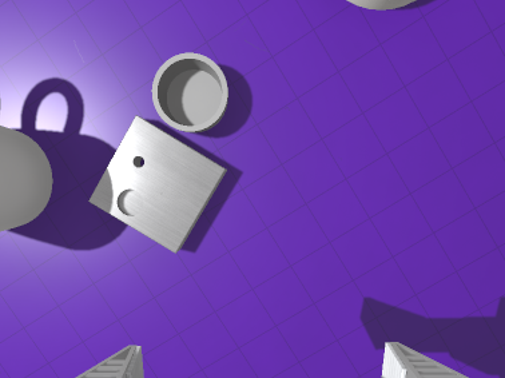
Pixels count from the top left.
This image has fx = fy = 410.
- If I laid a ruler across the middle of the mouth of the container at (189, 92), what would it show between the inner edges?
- 42 mm
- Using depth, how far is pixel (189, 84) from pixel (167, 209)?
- 87 mm
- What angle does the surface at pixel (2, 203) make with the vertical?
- 1°
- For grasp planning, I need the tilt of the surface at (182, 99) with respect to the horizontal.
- 0°
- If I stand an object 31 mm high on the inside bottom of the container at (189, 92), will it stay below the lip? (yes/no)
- No
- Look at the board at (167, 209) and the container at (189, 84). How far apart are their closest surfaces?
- 6 mm
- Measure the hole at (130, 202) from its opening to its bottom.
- 5 mm
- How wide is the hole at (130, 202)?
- 18 mm
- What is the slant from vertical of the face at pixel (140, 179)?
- 90°
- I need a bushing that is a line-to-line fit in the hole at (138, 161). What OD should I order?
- 8 mm
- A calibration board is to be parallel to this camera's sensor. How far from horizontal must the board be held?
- 1°
